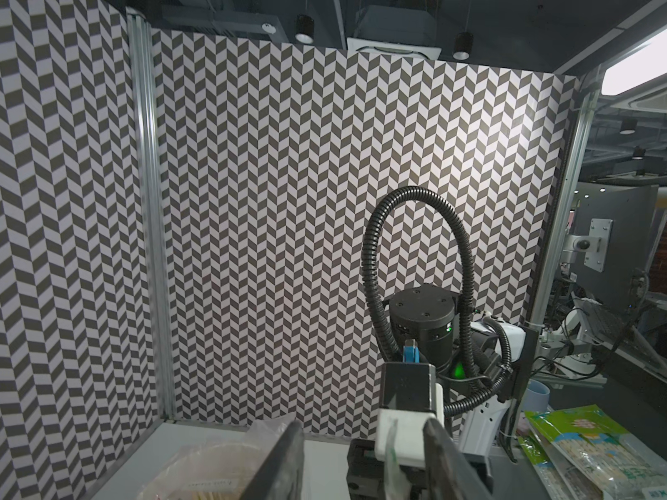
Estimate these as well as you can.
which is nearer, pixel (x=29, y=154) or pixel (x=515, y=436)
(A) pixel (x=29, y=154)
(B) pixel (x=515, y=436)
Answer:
(A) pixel (x=29, y=154)
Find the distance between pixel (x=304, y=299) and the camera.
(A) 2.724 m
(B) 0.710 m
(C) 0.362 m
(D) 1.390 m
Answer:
(B) 0.710 m
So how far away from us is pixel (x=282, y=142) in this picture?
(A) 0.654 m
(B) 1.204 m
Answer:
(A) 0.654 m
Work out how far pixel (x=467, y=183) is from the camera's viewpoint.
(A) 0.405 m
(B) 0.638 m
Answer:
(B) 0.638 m
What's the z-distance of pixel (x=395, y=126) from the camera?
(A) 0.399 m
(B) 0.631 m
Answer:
(B) 0.631 m
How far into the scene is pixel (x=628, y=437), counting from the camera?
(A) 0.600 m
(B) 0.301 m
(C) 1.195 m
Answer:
(A) 0.600 m
